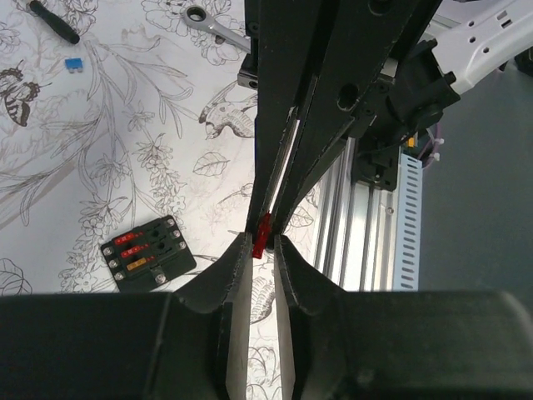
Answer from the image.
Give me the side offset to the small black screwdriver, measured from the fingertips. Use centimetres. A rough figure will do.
26 to the left

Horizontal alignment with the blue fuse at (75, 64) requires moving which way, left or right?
left

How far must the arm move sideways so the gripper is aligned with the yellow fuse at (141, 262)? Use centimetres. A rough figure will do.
13 to the left

